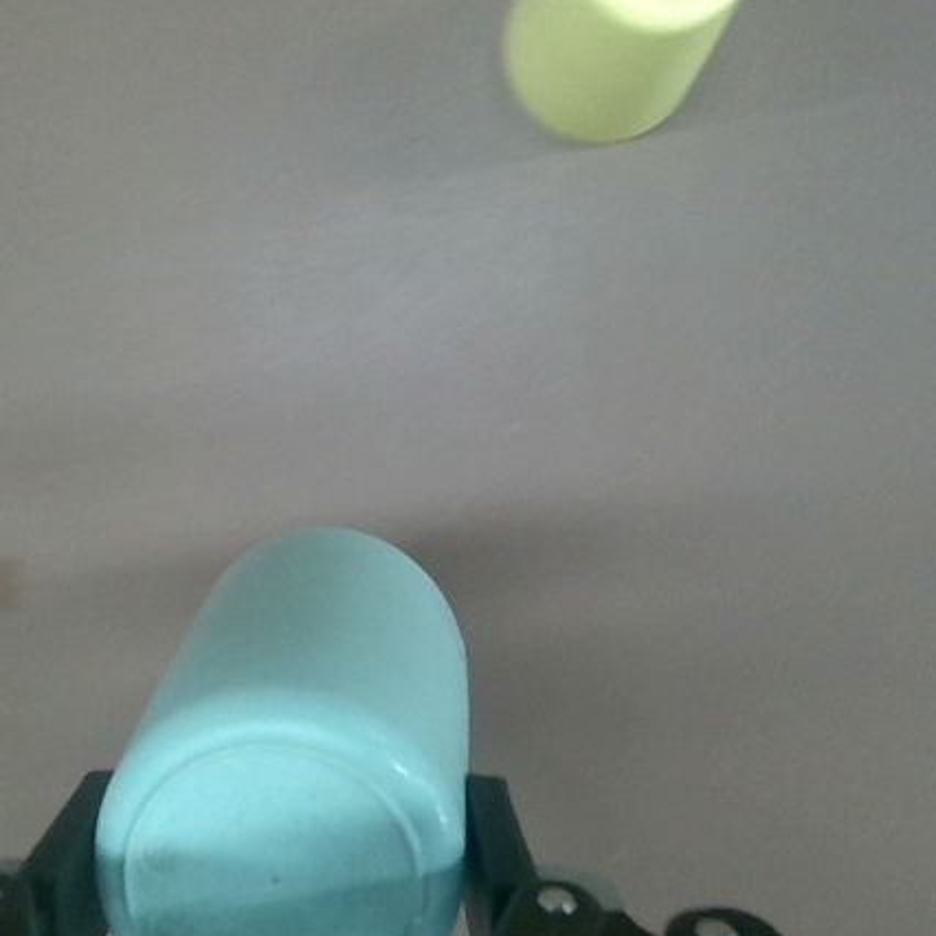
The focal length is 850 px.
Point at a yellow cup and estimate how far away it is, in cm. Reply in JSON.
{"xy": [614, 42], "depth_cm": 26.3}
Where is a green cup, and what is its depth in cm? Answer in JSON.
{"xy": [299, 831], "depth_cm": 11.9}
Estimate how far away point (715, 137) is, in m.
0.329
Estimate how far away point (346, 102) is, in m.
0.336
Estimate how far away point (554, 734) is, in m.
0.362
